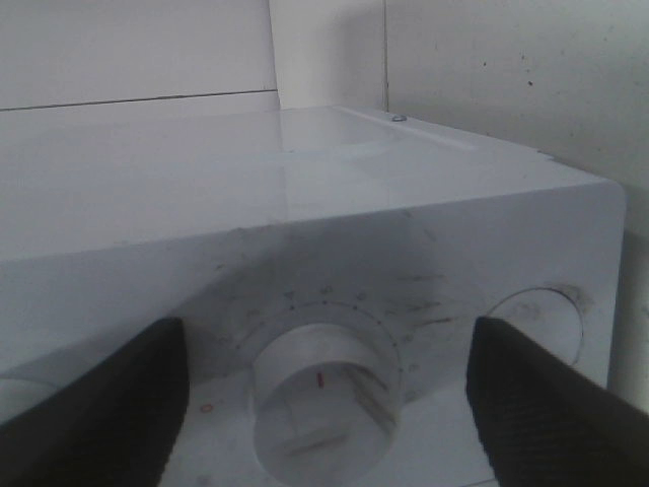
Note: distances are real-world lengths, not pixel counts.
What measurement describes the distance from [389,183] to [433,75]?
17.3cm

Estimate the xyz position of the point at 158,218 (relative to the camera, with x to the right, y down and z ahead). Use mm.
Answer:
(-43, -1, 131)

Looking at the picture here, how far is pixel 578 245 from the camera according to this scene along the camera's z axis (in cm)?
14.2

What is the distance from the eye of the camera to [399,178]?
6.17 inches

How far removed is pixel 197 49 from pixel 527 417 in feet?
2.800

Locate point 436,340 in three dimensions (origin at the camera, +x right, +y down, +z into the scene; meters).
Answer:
(0.031, 0.032, 0.139)

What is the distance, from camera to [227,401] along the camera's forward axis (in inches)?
5.15

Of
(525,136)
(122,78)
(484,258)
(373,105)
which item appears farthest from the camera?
(122,78)

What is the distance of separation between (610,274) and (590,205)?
0.075ft

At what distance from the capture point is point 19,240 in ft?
0.397

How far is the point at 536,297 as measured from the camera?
0.143 m

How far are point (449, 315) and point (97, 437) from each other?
3.61 inches

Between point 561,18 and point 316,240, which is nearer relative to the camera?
point 316,240

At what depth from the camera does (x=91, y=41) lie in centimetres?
79.7

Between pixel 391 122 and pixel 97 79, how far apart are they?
0.683 meters

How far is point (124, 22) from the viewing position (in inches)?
31.58

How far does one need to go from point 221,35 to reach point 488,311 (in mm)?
811

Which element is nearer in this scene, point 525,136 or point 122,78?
point 525,136

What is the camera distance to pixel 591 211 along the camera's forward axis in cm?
14.0

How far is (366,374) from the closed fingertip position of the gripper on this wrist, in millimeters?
11

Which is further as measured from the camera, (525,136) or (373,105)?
(373,105)

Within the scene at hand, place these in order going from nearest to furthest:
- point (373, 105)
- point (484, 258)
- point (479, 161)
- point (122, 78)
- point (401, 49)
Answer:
point (484, 258)
point (479, 161)
point (401, 49)
point (373, 105)
point (122, 78)

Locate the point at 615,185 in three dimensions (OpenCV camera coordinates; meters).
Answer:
(0.080, -0.011, 0.141)

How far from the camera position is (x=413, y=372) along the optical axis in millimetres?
140

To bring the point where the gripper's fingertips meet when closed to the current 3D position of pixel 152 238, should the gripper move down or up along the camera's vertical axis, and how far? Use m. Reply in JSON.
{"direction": "up", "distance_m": 0.028}

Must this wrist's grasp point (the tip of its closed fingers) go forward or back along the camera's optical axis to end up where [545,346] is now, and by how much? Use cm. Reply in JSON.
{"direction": "forward", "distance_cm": 2.8}

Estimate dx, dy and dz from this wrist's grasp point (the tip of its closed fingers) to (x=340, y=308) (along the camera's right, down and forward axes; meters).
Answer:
(0.004, -0.009, 0.010)
